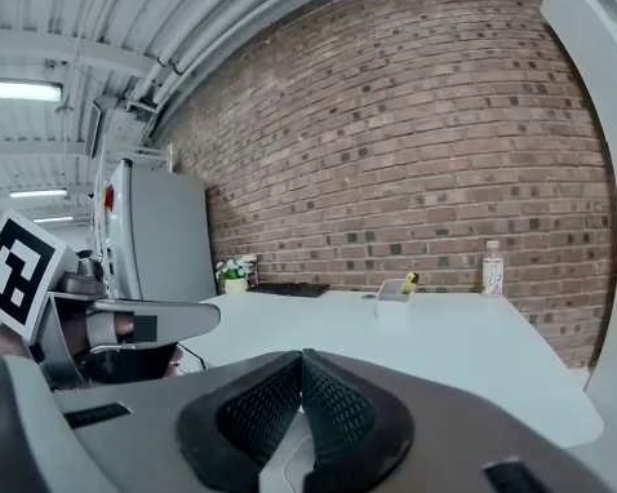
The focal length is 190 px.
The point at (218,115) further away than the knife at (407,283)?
yep
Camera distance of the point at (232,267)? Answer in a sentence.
The camera is separated from the point at (232,267) by 92.4 centimetres.
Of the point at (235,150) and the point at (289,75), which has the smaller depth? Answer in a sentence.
Of the point at (235,150) and the point at (289,75), nearest the camera position is the point at (289,75).
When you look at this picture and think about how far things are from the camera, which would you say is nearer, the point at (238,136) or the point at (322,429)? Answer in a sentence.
In this photo, of the point at (238,136) and the point at (322,429), the one closer to the camera is the point at (322,429).
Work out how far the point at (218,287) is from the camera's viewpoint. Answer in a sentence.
From the lens, the point at (218,287) is about 123.4 centimetres away.
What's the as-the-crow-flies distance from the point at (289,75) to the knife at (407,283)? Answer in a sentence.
The point at (289,75) and the knife at (407,283) sit about 114.9 centimetres from each other.
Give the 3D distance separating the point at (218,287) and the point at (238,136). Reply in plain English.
Straight-line distance, the point at (218,287) to the point at (238,136): 98.9 centimetres.
